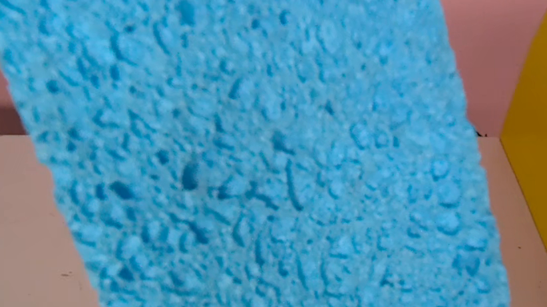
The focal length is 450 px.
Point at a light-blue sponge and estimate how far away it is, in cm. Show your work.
Location: (245, 179)
Edge pixels: (94, 287), (485, 177)
Size in the image = sqrt((485 - 94)**2 + (287 - 177)**2) = 406 px
Physical size ~ 6.4 cm
Distance from the camera = focal length * physical size / size in the image = 450 * 6.4 / 406 = 7.1 cm
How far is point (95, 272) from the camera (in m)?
0.07
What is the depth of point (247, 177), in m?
0.07
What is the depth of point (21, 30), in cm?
6.2
